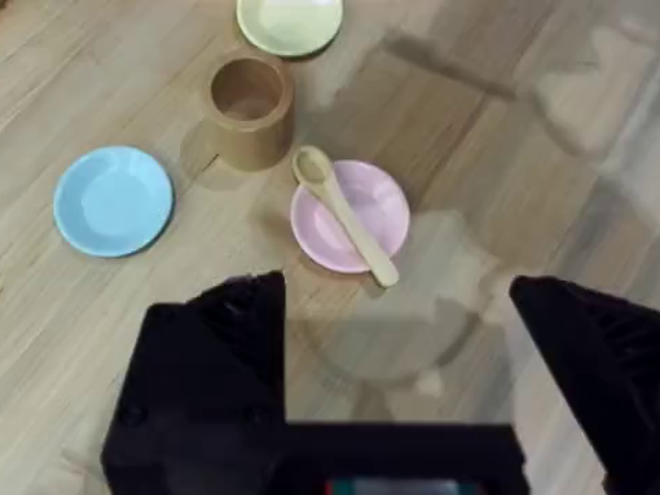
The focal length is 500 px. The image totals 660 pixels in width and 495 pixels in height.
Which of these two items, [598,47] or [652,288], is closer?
[652,288]

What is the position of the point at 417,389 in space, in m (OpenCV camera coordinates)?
(0.054, 0.090, 0.321)

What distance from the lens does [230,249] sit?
1.097 ft

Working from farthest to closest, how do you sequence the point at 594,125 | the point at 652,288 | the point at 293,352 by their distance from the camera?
the point at 594,125
the point at 652,288
the point at 293,352

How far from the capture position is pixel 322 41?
14.73 inches

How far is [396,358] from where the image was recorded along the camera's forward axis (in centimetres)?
32.5

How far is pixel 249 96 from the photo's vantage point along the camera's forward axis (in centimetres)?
34.4

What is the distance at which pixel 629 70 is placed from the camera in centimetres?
39.9

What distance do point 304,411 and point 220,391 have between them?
223 mm

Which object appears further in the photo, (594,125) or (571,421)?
(594,125)

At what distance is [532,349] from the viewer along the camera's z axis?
1.096ft

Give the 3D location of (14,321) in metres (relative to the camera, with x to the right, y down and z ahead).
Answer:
(-0.205, 0.048, 0.309)

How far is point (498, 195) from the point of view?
0.361 meters

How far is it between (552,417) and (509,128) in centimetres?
19.9

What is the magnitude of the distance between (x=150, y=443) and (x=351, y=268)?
0.791ft

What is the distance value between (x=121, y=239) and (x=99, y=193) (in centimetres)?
3.9

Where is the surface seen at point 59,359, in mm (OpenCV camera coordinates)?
(-172, 72, 305)

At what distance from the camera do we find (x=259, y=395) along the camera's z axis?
0.328ft

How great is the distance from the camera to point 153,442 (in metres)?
0.091

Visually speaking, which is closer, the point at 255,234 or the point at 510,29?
the point at 255,234

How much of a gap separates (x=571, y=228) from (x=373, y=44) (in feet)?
0.642

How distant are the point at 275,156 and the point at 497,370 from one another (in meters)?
0.202

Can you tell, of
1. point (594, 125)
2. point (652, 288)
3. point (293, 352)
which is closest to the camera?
point (293, 352)
